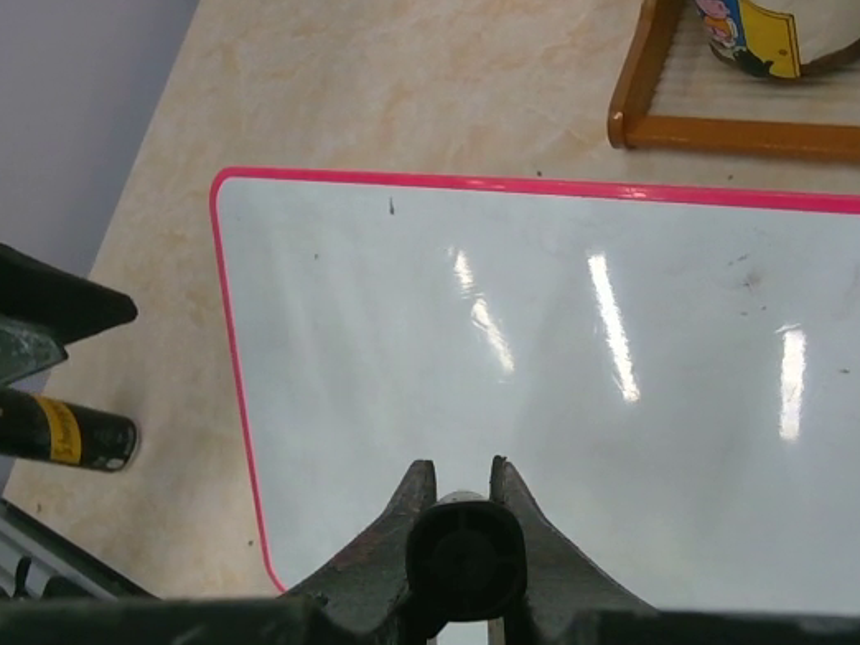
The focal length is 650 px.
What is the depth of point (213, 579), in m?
0.541
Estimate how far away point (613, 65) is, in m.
0.486
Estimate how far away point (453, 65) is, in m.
0.561
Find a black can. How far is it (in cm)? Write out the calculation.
Position in the image: (9, 421)
Endpoints: (42, 461), (52, 399)
Apparent span = √((52 − 42)² + (461 − 399)²) = 63 px
Real span ≈ 5.4 cm
Depth = focal length × real span ÷ apparent span = 650 × 5.4 ÷ 63 = 55.7 cm
